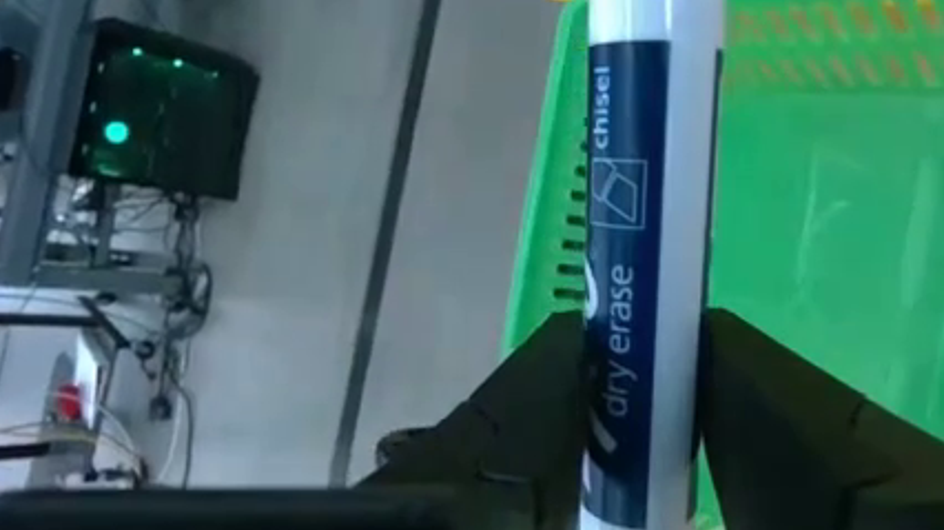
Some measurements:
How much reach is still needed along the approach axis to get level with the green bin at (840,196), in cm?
8.9

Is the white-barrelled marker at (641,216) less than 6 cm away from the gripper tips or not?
Yes

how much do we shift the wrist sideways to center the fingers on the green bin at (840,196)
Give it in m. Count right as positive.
0.060

